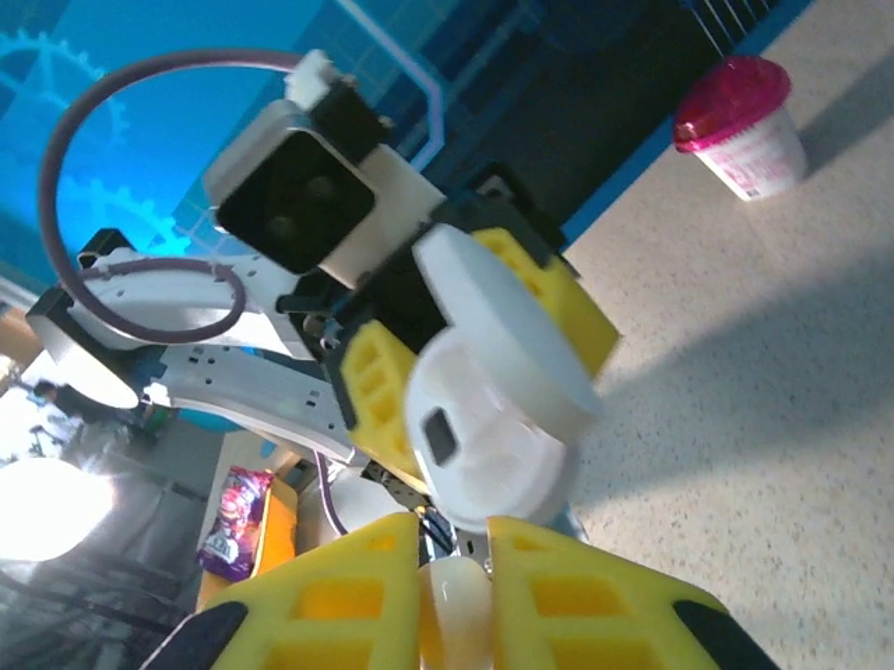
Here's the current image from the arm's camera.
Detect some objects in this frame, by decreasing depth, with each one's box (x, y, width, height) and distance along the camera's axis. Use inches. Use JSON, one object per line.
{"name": "purple snack bag", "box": [197, 466, 77, 116], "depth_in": 32.2}
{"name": "white cup with red lid", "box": [673, 56, 134, 145], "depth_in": 17.8}

